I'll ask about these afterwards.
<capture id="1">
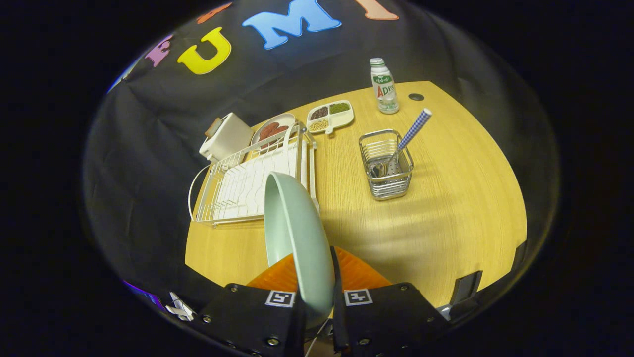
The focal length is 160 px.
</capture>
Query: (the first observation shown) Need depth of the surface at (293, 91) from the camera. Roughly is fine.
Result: Around 642mm.
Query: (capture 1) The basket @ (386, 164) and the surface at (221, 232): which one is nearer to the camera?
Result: The basket @ (386, 164).
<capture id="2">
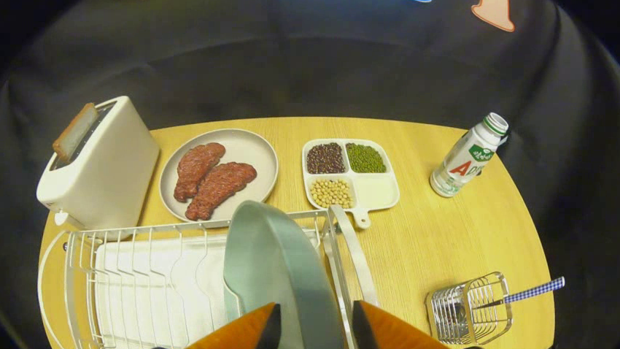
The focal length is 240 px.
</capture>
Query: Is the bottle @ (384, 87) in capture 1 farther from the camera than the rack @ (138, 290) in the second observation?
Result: Yes.
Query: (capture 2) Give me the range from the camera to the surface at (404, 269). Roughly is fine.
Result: Around 303mm.
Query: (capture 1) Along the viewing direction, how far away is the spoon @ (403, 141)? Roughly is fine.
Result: Around 214mm.
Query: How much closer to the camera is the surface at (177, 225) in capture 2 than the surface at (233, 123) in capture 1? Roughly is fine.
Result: 301mm.
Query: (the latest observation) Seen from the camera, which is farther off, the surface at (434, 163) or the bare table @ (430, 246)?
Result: The surface at (434, 163).
